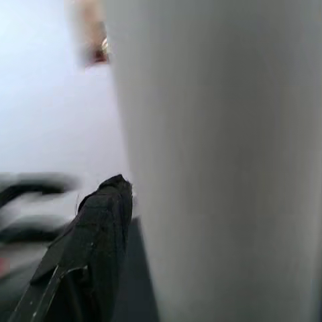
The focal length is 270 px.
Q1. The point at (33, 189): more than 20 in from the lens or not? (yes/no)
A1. No.

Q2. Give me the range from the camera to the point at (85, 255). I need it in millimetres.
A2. About 62 mm.

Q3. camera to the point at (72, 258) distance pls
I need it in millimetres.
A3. About 62 mm.

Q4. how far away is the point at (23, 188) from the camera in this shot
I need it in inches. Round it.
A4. About 11 in.

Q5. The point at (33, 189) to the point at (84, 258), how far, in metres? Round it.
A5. About 0.26 m.

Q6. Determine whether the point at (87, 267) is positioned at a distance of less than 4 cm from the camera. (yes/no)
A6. No.

